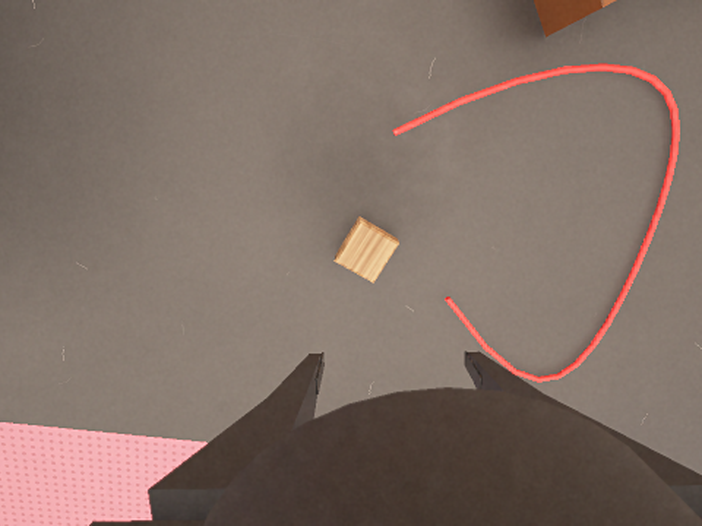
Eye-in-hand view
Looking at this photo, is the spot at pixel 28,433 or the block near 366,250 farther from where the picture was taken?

The spot at pixel 28,433

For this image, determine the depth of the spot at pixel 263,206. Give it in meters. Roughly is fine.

0.23 meters

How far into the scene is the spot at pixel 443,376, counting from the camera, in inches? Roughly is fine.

11 inches

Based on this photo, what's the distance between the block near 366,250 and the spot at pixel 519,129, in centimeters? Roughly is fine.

11 centimeters

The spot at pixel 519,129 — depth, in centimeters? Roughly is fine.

22 centimeters

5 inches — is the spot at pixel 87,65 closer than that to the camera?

Nope

